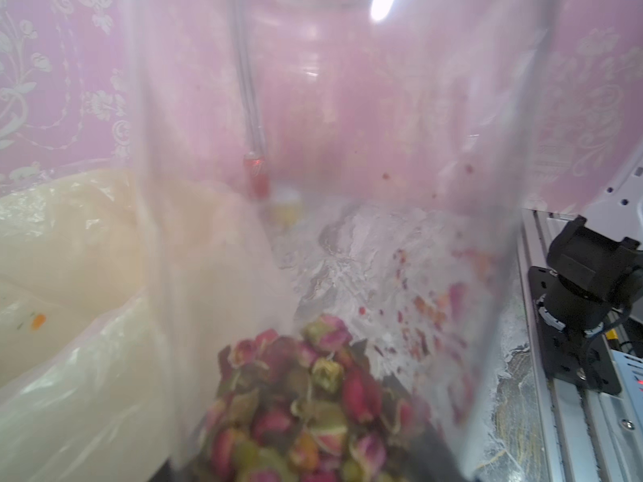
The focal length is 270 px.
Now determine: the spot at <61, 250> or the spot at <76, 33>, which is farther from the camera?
The spot at <76, 33>.
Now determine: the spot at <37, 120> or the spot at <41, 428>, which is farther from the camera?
The spot at <37, 120>.
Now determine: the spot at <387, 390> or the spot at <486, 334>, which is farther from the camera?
The spot at <486, 334>.
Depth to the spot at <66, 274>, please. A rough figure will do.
About 240 mm.
